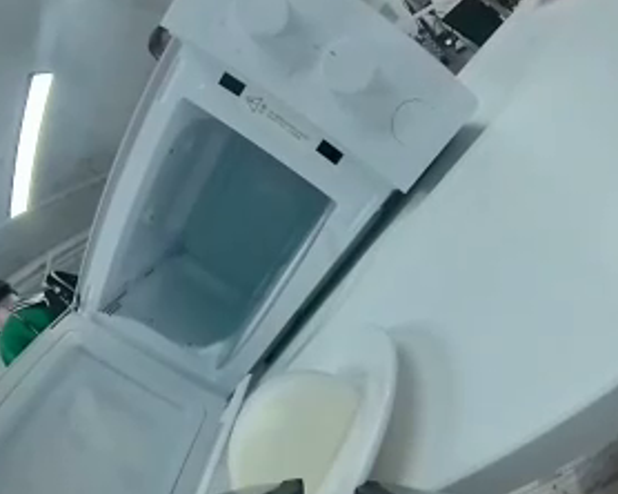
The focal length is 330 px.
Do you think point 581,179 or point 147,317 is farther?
point 147,317

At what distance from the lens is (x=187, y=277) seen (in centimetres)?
57.7

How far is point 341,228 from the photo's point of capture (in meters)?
0.318

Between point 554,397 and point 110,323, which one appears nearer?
point 554,397

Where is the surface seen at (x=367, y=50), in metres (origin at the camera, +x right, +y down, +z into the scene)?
(0.039, -0.140, 0.225)

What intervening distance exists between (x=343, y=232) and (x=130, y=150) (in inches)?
8.72

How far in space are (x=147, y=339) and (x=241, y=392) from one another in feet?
0.472

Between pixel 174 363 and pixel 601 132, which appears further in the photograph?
pixel 174 363

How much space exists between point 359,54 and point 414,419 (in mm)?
230

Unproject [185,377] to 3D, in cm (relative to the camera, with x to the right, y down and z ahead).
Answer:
(-16.1, 16.1, 39.2)

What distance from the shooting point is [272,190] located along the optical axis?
0.570 metres

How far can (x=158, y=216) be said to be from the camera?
1.604 feet

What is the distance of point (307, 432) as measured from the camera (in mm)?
126

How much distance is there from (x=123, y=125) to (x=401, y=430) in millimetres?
5476

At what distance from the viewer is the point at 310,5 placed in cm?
22.4

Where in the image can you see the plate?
(370,397)

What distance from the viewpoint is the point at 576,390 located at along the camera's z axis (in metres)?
0.064

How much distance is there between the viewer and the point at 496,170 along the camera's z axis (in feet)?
0.624
